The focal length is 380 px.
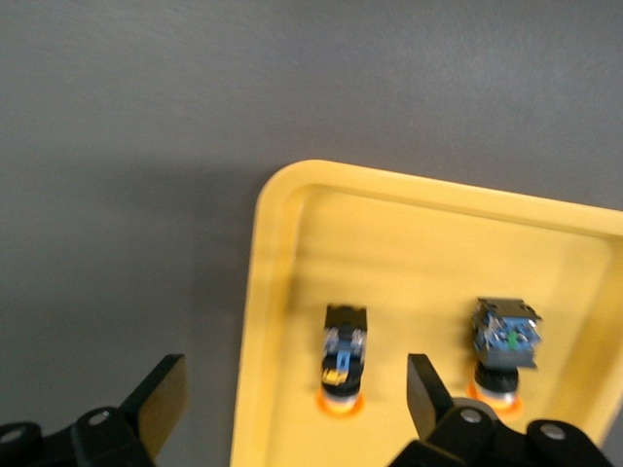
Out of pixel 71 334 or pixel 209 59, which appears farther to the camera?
pixel 71 334

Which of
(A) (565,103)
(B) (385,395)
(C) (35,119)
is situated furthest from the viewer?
(B) (385,395)

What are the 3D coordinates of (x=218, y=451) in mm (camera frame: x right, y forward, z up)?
(-87, 341, -198)

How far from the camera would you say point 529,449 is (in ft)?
0.32

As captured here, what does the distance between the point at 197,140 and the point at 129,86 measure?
0.182ft

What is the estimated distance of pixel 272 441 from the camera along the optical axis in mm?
331

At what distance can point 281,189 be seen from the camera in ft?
0.75

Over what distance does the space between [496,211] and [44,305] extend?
0.35 meters

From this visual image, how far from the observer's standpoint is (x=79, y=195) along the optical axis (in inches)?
10.83

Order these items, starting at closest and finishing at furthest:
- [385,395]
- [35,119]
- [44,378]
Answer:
[35,119], [385,395], [44,378]

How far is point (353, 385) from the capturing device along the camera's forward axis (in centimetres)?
26.7

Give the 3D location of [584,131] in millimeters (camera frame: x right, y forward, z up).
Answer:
(169, 233, 64)

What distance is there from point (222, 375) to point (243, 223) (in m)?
0.14

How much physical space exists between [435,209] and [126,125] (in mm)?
219

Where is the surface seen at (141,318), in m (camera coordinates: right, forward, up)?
(-0.140, 0.304, -0.068)

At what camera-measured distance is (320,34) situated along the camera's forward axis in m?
0.23

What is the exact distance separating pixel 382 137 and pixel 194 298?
0.18 m

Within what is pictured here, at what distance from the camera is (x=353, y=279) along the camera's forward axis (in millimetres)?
276

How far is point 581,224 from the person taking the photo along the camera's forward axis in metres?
0.22

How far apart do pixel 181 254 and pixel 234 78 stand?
13.2 centimetres

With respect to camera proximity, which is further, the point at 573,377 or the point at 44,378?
the point at 44,378

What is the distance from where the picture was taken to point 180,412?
146mm

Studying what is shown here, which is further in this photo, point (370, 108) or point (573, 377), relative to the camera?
point (573, 377)
